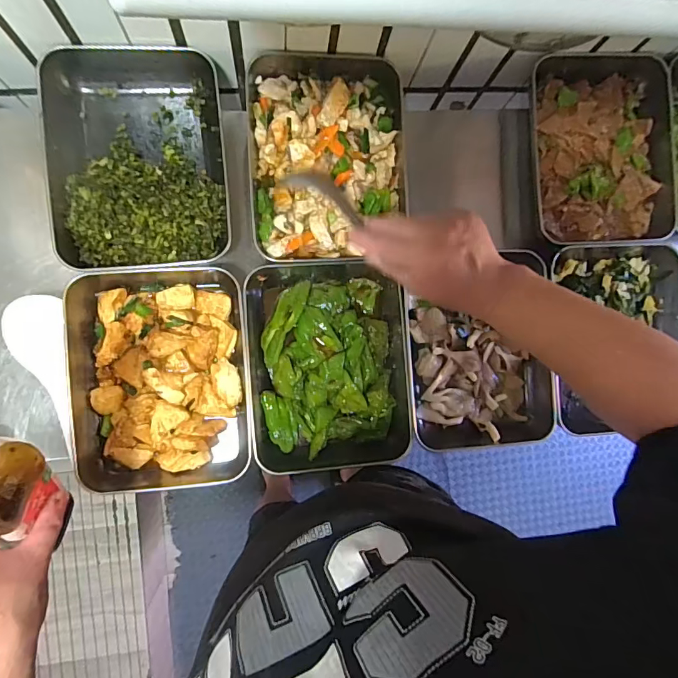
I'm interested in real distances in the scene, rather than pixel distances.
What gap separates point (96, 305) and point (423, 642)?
496mm

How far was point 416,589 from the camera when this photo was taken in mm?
258

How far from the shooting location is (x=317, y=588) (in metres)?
0.308

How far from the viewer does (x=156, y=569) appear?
44.92 inches

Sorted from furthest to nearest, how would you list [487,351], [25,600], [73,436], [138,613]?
1. [138,613]
2. [487,351]
3. [73,436]
4. [25,600]

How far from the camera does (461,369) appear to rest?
0.596 meters

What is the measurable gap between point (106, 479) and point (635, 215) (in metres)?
0.800

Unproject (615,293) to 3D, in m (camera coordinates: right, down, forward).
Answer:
(0.384, -0.062, 0.616)

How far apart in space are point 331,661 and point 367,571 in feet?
0.212

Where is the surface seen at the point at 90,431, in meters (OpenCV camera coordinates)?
(-0.294, 0.111, 0.516)

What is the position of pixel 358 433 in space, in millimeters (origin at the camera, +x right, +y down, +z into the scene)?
(26, 125, 571)

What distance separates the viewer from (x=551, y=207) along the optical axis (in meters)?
0.854

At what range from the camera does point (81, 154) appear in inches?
21.52

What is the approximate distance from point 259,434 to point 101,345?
21.7cm

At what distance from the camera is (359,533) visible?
338mm

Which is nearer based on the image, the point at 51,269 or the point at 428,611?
the point at 428,611

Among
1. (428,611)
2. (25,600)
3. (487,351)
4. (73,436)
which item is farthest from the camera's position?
(487,351)

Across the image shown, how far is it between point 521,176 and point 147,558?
1311 mm

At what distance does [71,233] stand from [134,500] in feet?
2.498

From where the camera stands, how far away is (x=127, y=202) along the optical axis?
1.747 feet

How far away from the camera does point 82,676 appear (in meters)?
1.020

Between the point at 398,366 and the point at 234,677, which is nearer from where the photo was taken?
the point at 234,677

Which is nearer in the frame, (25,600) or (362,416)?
(25,600)
